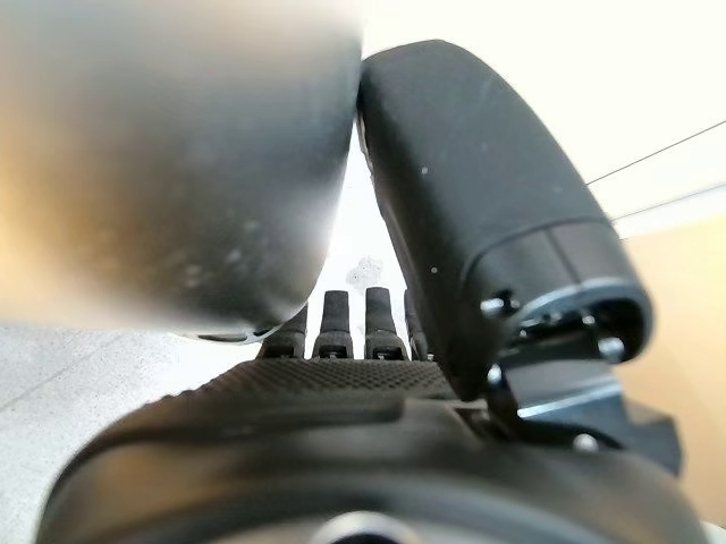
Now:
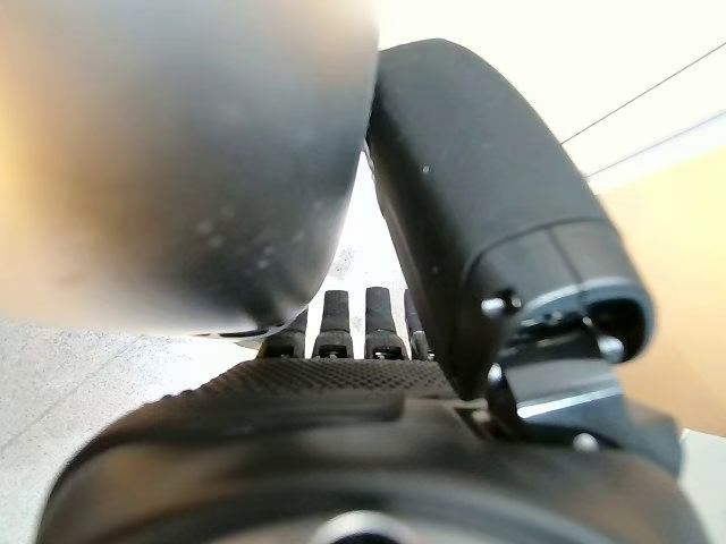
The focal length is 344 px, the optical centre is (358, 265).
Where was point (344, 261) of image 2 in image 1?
[361, 270]
